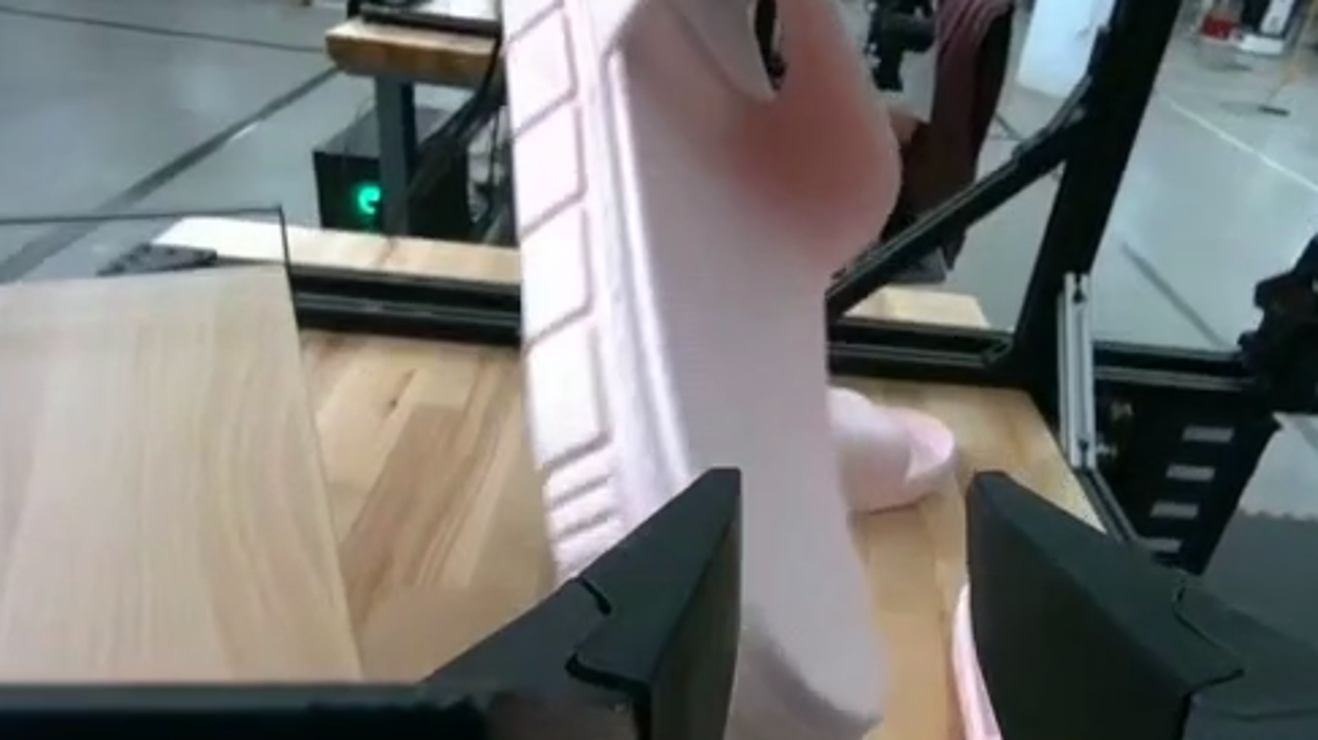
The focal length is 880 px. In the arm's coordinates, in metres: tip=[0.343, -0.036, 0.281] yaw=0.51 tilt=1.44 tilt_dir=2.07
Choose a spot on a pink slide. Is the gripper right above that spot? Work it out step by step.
Pink slide: at (692, 345)
Going straight down, the gripper lands: below the picture
Error right in the picture: about -0.027 m
Error up in the picture: about 0.061 m
Picture right, in the arm's axes = (cos(yaw), sin(yaw)) = (cos(0.51), sin(0.51)) = (0.873, 0.488)
Picture up, in the arm's axes = (-sin(yaw), cos(yaw)) = (-0.488, 0.873)
Move = error right * picture right + error up * picture up = -0.027 * (0.873, 0.488) + 0.061 * (-0.488, 0.873) = (-0.053, 0.040) m
Goal = tip + move = (0.343, -0.036) + (-0.053, 0.040) = (0.290, 0.004) m
Length of the move = sqrt((-0.053)^2 + 0.040^2) = 0.066 m
Lined up (within 0.02 m)? 0.066 >= 0.02, so no
